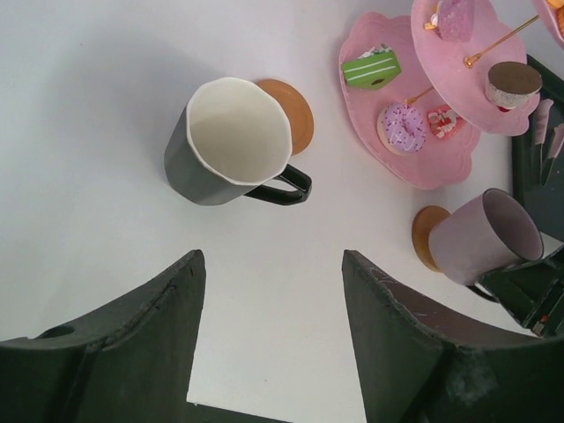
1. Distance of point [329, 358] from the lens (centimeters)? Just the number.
39.6
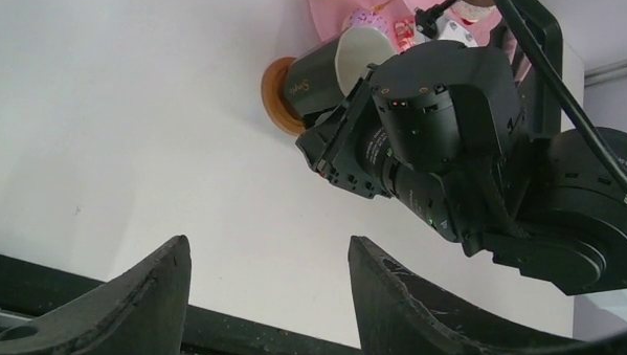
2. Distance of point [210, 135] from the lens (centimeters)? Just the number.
44.1
